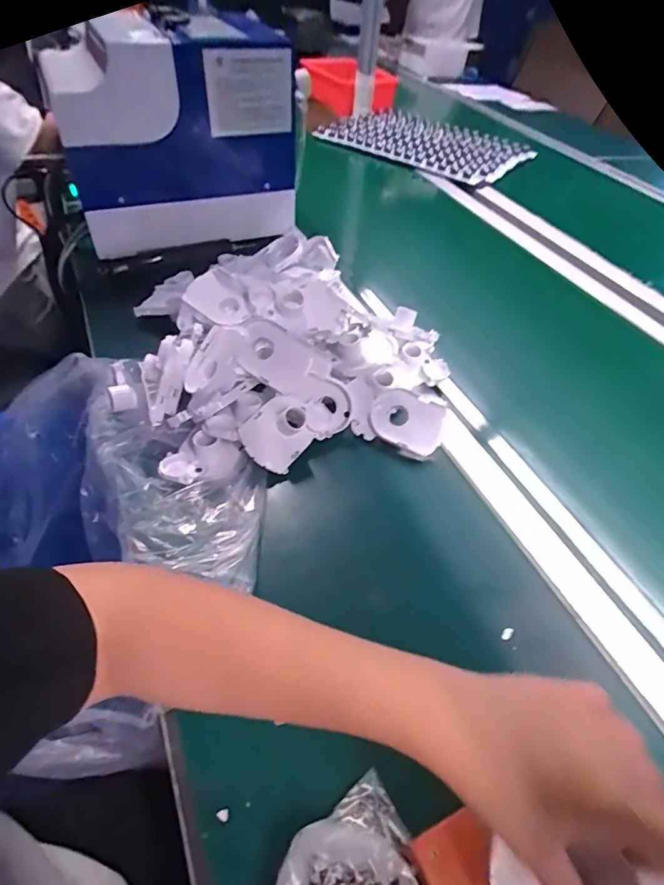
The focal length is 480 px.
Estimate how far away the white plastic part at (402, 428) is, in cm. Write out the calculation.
Endpoints: (369, 416), (445, 416)
Actual size ~ 9.0 cm
Size in pixels = 445 - 369 = 76 px
Distance from the camera = focal length * actual size / size in pixels = 480 * 9.0 / 76 = 56.8 cm
